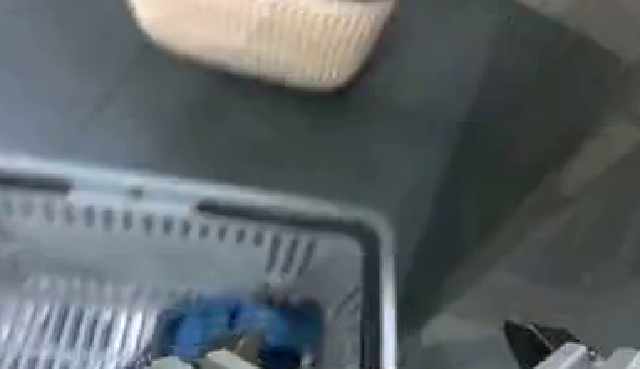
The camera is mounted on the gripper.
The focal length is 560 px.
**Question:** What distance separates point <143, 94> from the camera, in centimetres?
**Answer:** 77.2 cm.

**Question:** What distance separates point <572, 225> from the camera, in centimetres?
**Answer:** 30.3 cm.

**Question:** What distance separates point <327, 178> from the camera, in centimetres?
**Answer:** 75.3 cm.

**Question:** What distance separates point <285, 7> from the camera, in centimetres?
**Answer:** 65.6 cm.

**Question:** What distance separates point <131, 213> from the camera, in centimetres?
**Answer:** 46.3 cm.

